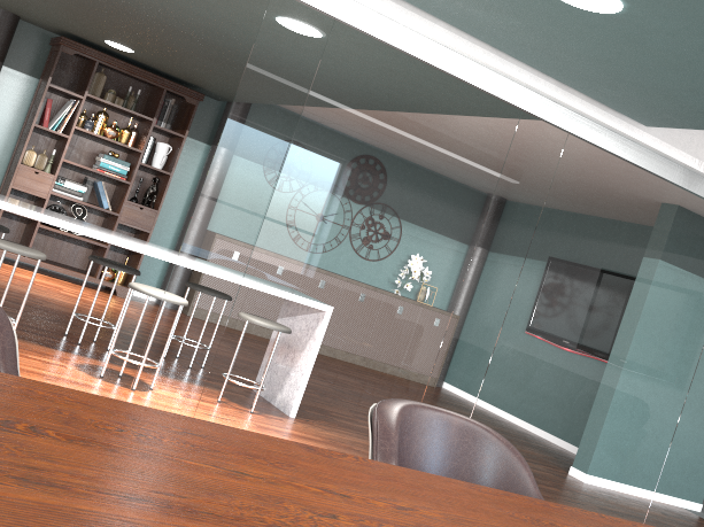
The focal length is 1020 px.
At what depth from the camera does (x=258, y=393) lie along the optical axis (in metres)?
4.11

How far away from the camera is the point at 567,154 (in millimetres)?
4615

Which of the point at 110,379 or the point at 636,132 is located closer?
the point at 636,132

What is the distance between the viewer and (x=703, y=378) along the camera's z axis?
5236 mm

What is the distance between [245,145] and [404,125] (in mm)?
703

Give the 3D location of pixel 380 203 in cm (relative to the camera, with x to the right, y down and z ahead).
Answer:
(12, -25, 422)

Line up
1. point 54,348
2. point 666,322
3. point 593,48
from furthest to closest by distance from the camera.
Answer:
point 54,348
point 666,322
point 593,48

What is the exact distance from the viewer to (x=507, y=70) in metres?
4.29

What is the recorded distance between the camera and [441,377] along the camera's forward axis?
14.8ft

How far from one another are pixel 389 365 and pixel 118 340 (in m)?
2.94

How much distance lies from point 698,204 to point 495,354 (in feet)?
4.47

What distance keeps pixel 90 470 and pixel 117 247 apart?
8.79m

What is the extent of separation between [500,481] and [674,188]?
3.20 m

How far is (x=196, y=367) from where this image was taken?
3990 mm

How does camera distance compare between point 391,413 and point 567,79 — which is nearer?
point 391,413

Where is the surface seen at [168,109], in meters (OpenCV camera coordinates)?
(-1.66, -1.40, 9.29)

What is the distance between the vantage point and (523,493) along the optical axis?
6.87 feet

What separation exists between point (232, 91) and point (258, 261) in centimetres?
500

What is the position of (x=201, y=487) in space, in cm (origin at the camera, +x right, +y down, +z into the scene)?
(-16, 25, 113)

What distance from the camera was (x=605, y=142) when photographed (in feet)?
15.4

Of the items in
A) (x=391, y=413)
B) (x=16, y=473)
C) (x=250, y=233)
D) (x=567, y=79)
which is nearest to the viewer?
(x=16, y=473)

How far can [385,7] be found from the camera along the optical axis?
13.1 ft

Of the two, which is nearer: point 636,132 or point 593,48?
point 593,48
